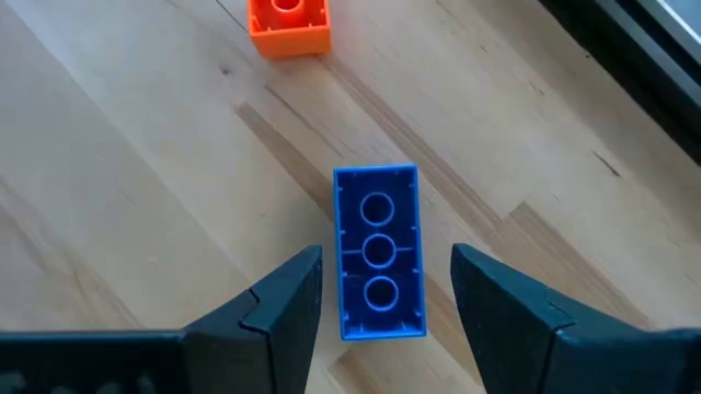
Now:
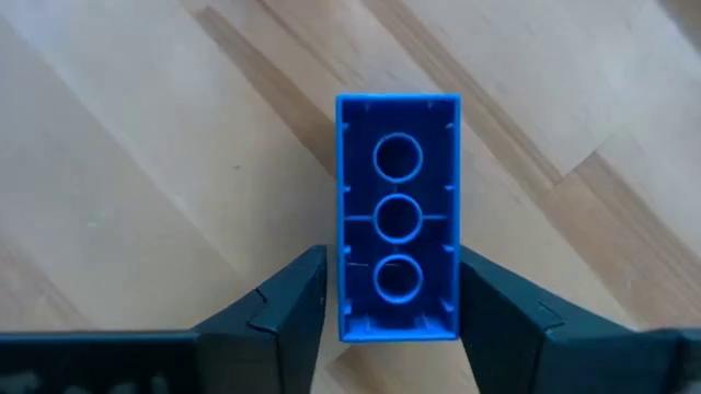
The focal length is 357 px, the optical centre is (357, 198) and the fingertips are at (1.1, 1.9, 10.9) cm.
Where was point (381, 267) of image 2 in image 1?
[369, 286]
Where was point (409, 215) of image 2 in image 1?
[387, 248]
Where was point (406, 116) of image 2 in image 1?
[381, 180]
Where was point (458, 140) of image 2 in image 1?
[417, 195]
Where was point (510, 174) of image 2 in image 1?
[462, 218]
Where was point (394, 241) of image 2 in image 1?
[378, 266]
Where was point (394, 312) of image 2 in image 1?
[380, 318]
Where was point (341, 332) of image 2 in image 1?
[342, 333]
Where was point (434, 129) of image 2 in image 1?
[400, 188]
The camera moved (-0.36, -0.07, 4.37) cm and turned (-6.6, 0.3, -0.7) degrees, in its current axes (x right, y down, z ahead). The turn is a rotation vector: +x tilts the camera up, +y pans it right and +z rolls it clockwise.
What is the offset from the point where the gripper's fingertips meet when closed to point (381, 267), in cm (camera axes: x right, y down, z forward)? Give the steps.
In image 1: (369, 286)
Lens distortion: small
Without the rotation = (369, 286) rotated by (6.6, -0.3, 0.7) degrees = (366, 244)
Disparity in y = 244 - 267 = -23 px
Pixels from centre = 244 - 198 = 46 px
Depth = (focal length * move down - pixels from centre * move ahead) / disparity = (357 * (-0.07) - 46 * 4.37) / (-23) = (-24.99 - 201.02) / (-23) = -226.01 / (-23) = 9.8 cm
Right of the camera = (x - centre x) * depth / focal length = (381 - 357) * 9.8 / 357 = 0.7 cm
Down from the camera = (y - centre y) * depth / focal length = (267 - 198) * 9.8 / 357 = 1.9 cm
From the fingertips = (right, down, depth) - fingertips = (0.7, 1.9, 9.8) - (1.1, 1.9, 10.9) = (-0.4, 0.0, -1.1) cm
Would closing now pinch that exact spot? yes
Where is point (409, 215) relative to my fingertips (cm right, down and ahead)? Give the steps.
In image 1: (387, 248)
Lens distortion: small
Without the rotation = (387, 248) rotated by (6.6, -0.3, 0.7) degrees = (384, 207)
Disparity in x = 384 - 409 = -25 px
Pixels from centre = 384 - 357 = 27 px
Depth = (focal length * move right - pixels from centre * move ahead) / disparity = (357 * (-0.36) - 27 * 4.37) / (-25) = (-128.52 - 117.99) / (-25) = -246.51 / (-25) = 9.9 cm
Right of the camera = (x - centre x) * depth / focal length = (409 - 357) * 9.9 / 357 = 1.4 cm
Down from the camera = (y - centre y) * depth / focal length = (215 - 198) * 9.9 / 357 = 0.5 cm
From the fingertips = (right, down, depth) - fingertips = (1.4, 0.5, 9.9) - (1.1, 1.9, 10.9) = (0.3, -1.4, -1.0) cm
Would closing now pinch that exact spot? maybe
